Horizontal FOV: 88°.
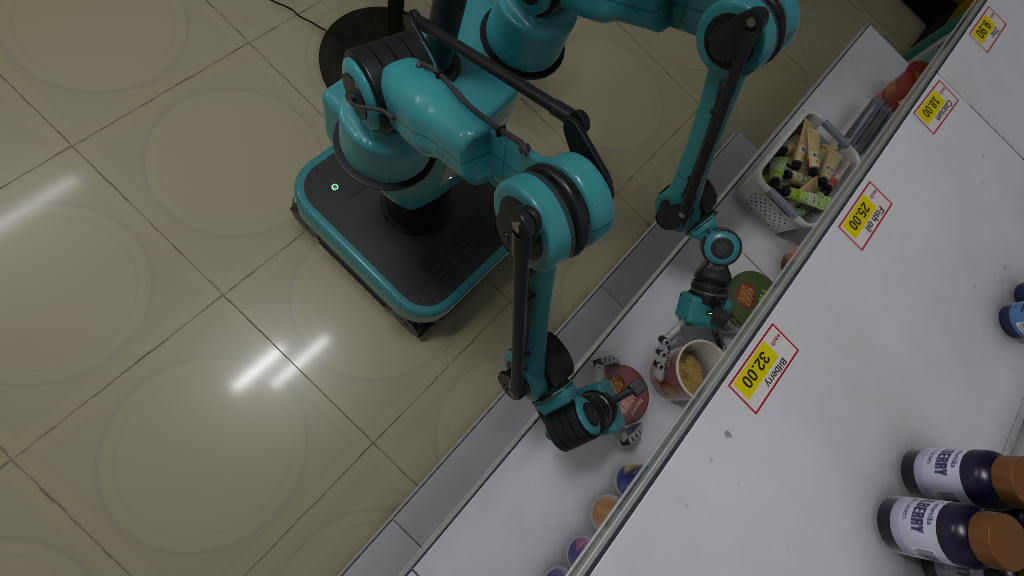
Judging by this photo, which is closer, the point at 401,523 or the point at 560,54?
the point at 560,54

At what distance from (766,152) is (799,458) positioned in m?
0.991

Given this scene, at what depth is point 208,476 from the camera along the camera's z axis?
1.386m

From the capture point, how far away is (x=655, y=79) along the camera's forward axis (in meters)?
2.158

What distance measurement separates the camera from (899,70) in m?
1.512

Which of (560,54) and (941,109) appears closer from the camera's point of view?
(941,109)

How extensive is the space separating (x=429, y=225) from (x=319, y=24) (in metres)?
0.920

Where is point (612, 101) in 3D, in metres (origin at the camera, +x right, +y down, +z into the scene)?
(0.392, -0.727, 2.069)

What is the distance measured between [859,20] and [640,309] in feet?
8.238

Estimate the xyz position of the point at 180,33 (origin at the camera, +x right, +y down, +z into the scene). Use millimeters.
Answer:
(-1047, -804, 1675)

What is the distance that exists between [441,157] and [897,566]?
24.87 inches

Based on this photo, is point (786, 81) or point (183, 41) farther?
point (786, 81)

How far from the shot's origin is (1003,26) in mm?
788

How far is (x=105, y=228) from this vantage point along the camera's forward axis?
1.473 metres

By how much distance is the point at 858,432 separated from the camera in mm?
529

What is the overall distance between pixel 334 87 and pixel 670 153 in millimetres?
1513

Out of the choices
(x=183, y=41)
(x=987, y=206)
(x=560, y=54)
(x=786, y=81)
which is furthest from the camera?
(x=786, y=81)

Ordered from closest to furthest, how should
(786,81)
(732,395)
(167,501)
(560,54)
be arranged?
(732,395)
(560,54)
(167,501)
(786,81)

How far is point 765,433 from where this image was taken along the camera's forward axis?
1.641ft

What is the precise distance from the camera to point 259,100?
1.688 meters

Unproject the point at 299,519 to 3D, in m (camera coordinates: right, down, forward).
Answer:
(-0.567, 0.618, 1.417)

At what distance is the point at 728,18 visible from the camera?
65.4cm

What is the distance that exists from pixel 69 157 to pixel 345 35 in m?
0.890
